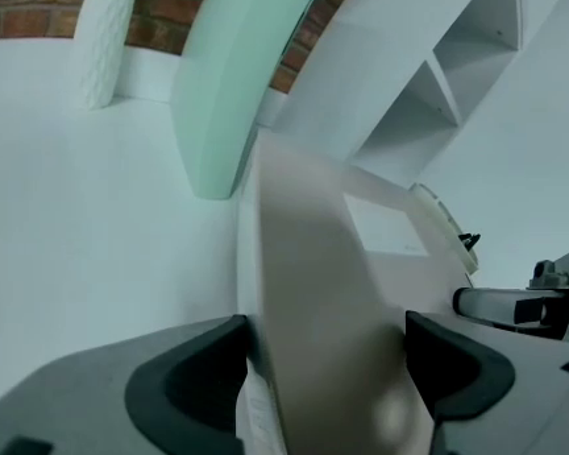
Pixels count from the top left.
Estimate depth: point (302, 243). Give it in centimeters. Tell me briefly.
Close to 10.1 cm.
Which is closer to the camera if you compare point (345, 317) and point (291, 91)? Tell me briefly.
It looks like point (345, 317) is nearer.
How long would a straight line from point (291, 91) to point (311, 261) be (centimeters)? Tell me briefly.
Best guess: 39.3 cm.
I need to know: is point (311, 261) over 6.2 cm from the camera? Yes or no?
yes
How far is point (312, 255) away from point (345, 317) (centimeters)? Tell me briefly.
Around 3.4 cm.
How far is point (203, 182) from point (304, 112) (centimeters)? Tell me briefly.
They're about 23.9 cm apart.
